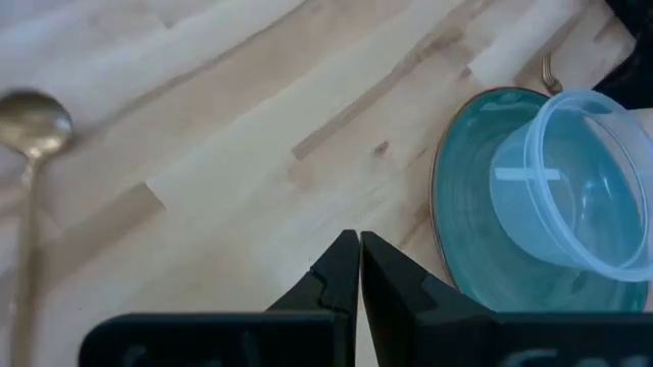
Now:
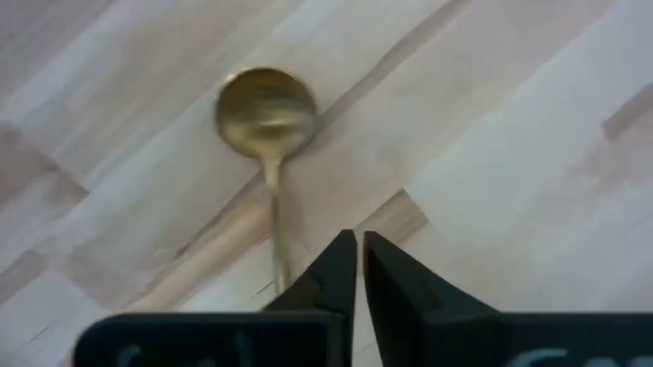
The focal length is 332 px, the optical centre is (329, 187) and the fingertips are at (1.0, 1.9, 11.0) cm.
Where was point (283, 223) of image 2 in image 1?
[38, 203]
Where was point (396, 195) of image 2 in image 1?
[137, 186]
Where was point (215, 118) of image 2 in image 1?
out of view
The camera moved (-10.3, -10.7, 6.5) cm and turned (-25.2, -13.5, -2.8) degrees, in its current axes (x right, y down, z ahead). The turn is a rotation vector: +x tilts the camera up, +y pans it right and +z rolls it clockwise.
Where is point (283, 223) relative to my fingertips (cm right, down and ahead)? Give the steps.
In image 1: (38, 203)
Lens distortion: small
Corrected for the turn = (38, 203) rotated by (25.2, 13.5, 2.8) degrees = (141, 47)
Disparity in y = 47 − 223 = -176 px
Pixels from centre = 47 − 187 = -140 px
Depth = (focal length × move down − pixels from centre × move ahead) ÷ disparity = (332 × (-10.7) − (-140) × 6.5) ÷ (-176) = (-3552.4 − (-910)) ÷ (-176) = -2642.4 ÷ (-176) = 15.0 cm
Right of the camera = (x − centre x) × depth ÷ focal length = (283 − 329) × 15.0 ÷ 332 = -2.1 cm
Down from the camera = (y − centre y) × depth ÷ focal length = (223 − 187) × 15.0 ÷ 332 = 1.6 cm
Offset = (right, down, depth) − fingertips = (-2.1, 1.6, 15.0) − (1.0, 1.9, 11.0) = (-3.1, -0.3, 4.0) cm
Is that point where the fingertips would close? no
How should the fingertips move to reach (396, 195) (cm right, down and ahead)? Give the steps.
In image 1: (137, 186)
Lens distortion: small
Corrected for the turn = (137, 186) rotated by (25.2, 13.5, 2.8) degrees = (221, 29)
Disparity in x = 221 − 396 = -175 px
Pixels from centre = 221 − 329 = -108 px
Depth = (focal length × move right − pixels from centre × move ahead) ÷ disparity = (332 × (-10.3) − (-108) × 6.5) ÷ (-175) = (-3419.6 − (-702)) ÷ (-175) = -2717.6 ÷ (-175) = 15.5 cm
Right of the camera = (x − centre x) × depth ÷ focal length = (396 − 329) × 15.5 ÷ 332 = 3.1 cm
Down from the camera = (y − centre y) × depth ÷ focal length = (195 − 187) × 15.5 ÷ 332 = 0.4 cm
Offset = (right, down, depth) − fingertips = (3.1, 0.4, 15.5) − (1.0, 1.9, 11.0) = (2.1, -1.5, 4.5) cm
Is that point where the fingertips would close? no
